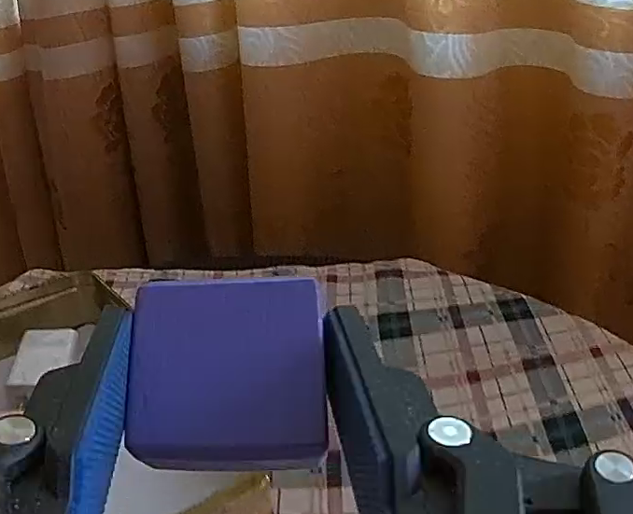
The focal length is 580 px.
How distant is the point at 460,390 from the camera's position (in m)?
0.319

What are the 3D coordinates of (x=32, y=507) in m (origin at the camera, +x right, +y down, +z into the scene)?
(-0.035, 0.035, 0.064)

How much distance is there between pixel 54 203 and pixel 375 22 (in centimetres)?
46.2

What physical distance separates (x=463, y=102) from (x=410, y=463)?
395 mm

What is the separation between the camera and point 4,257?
787 mm

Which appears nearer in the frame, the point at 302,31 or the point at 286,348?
the point at 286,348

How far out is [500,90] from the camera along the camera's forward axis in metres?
0.453

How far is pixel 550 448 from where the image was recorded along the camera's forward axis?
274mm

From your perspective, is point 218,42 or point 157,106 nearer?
point 218,42

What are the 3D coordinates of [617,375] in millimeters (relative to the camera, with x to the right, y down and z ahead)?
(182, 76, 307)

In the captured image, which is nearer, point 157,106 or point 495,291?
point 495,291

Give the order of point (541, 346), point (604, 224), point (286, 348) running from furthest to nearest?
point (604, 224), point (541, 346), point (286, 348)

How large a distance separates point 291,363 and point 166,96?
524 mm

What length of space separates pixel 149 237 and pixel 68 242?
12.0 cm

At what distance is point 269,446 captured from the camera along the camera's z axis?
0.100 metres

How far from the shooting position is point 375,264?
42.2 cm

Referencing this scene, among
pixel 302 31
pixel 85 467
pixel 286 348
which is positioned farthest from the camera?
pixel 302 31

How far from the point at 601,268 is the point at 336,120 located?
27.6cm

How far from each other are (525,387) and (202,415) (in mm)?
258

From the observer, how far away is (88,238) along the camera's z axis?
2.111 ft

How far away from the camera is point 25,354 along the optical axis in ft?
0.991

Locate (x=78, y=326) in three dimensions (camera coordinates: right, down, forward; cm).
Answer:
(-15.3, 4.9, 35.2)

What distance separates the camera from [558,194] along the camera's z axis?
1.497 feet
